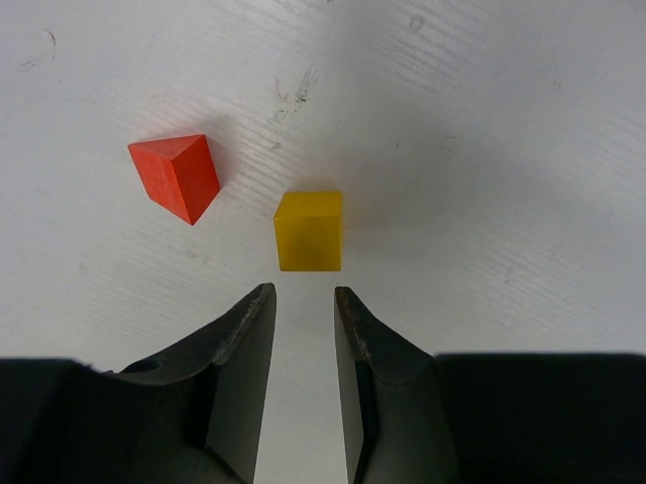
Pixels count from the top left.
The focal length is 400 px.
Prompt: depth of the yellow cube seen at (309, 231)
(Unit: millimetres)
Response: 146 mm

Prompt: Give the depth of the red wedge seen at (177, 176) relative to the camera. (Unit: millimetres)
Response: 133 mm

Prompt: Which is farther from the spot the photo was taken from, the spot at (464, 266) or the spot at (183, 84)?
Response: the spot at (464, 266)

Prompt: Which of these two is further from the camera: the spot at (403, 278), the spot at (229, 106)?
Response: the spot at (403, 278)

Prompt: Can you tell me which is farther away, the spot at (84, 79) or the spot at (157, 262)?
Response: the spot at (157, 262)

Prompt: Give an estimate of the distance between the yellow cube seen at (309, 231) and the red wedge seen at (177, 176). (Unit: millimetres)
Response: 50 mm

